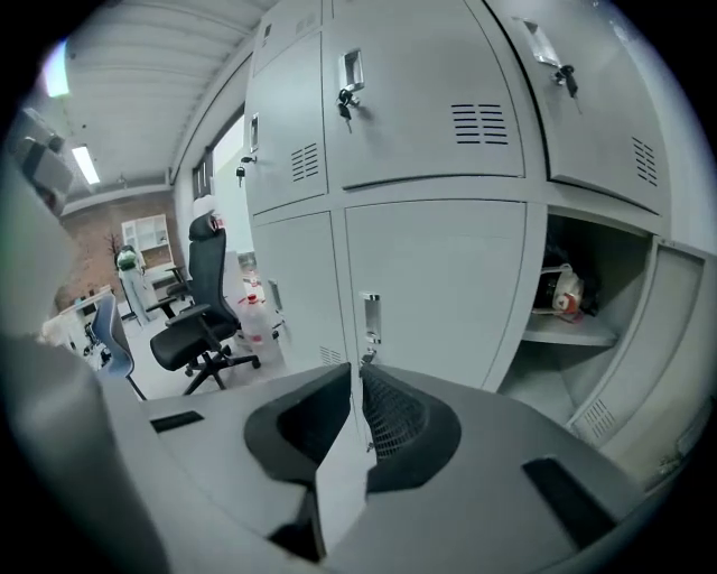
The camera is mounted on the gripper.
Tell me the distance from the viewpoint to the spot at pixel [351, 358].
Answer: approximately 377 mm
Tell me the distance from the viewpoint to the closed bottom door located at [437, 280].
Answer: approximately 231 mm
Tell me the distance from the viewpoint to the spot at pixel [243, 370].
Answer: approximately 1092 mm
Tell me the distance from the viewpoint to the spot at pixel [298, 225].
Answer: approximately 325 mm
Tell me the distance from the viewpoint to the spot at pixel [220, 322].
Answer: approximately 882 mm
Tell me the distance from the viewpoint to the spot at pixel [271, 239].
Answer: approximately 382 mm
